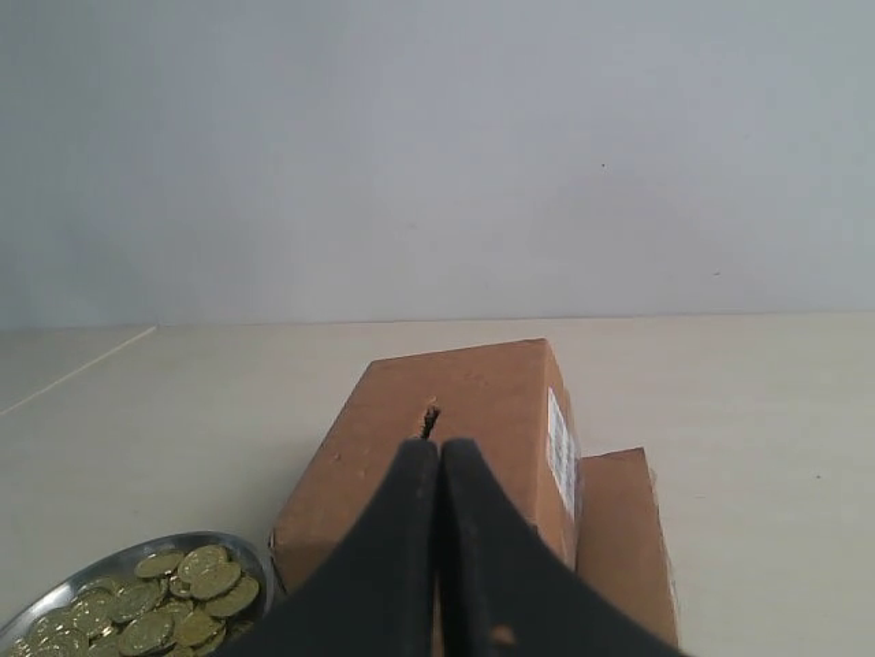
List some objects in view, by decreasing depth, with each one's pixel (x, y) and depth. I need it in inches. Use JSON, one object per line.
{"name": "round metal bowl", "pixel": [120, 564], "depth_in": 20.0}
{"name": "gold coin", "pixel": [160, 564], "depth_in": 19.5}
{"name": "gold coin", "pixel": [107, 583], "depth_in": 19.4}
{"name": "gold coin", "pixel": [196, 561], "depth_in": 19.1}
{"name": "gold coin", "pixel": [178, 587], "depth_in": 18.4}
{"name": "gold coin", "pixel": [54, 622], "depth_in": 18.4}
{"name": "gold coin", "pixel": [133, 601], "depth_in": 18.3}
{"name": "gold coin", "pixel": [90, 613], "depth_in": 18.3}
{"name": "gold coin", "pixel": [218, 579], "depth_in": 18.2}
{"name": "gold coin", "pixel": [178, 609], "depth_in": 17.7}
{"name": "gold coin", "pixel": [246, 590], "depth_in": 17.7}
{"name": "gold coin", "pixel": [198, 627], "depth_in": 16.9}
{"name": "brown cardboard box", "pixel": [622, 555], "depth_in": 16.3}
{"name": "brown cardboard box", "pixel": [512, 398], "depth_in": 16.0}

